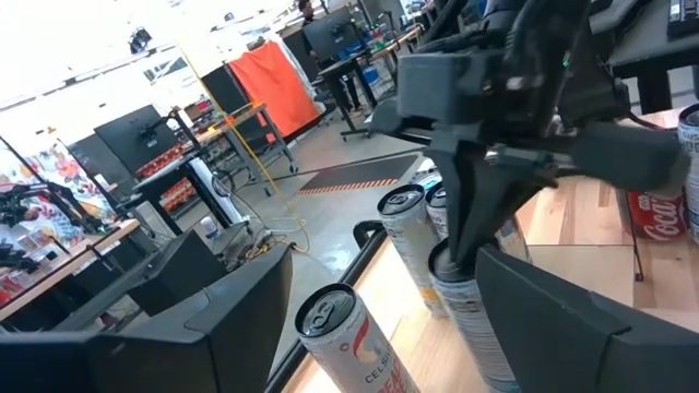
(1) Is the can near (343, 338) positioned less than 9in from the arm's fingertips? Write 1 for yes and 0 for no.
Solution: 1
